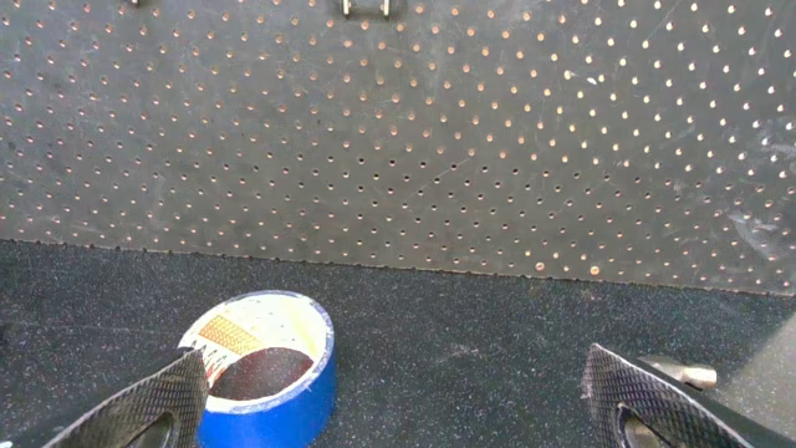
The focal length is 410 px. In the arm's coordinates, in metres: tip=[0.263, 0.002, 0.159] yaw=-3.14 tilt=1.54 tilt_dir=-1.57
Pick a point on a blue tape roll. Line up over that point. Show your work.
Blue tape roll: at (280, 421)
Where the gripper would land: below the image
Error right in the image ~ -0.053 m
Error up in the image ~ 0.058 m
Image right, in the arm's axes = (cos(yaw), sin(yaw)) = (cos(-3.14), sin(-3.14)) = (-1.000, -0.002)
Image up, in the arm's axes = (-sin(yaw), cos(yaw)) = (0.002, -1.000)
Move = error right * image right + error up * image up = -0.053 * (-1.000, -0.002) + 0.058 * (0.002, -1.000) = (0.053, -0.058) m
Goal = tip + move = (0.263, 0.002) + (0.053, -0.058) = (0.316, -0.056) m
Length of the move = sqrt(0.053**2 + (-0.058)**2) = 0.079 m
Lined up before moving (within 0.02 m)? 0.079 >= 0.02, so no
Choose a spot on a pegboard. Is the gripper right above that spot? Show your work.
Pegboard: at (545, 138)
Where the gripper would land: below the image
Error right in the image ~ 0.116 m
Error up in the image ~ 0.253 m
Image right, in the arm's axes = (cos(yaw), sin(yaw)) = (cos(-3.14), sin(-3.14)) = (-1.000, -0.002)
Image up, in the arm's axes = (-sin(yaw), cos(yaw)) = (0.002, -1.000)
Move = error right * image right + error up * image up = 0.116 * (-1.000, -0.002) + 0.253 * (0.002, -1.000) = (-0.115, -0.253) m
Goal = tip + move = (0.263, 0.002) + (-0.115, -0.253) = (0.148, -0.251) m
Length of the move = sqrt((-0.115)**2 + (-0.253)**2) = 0.278 m
Lined up (within 0.02 m)? 0.278 >= 0.02, so no
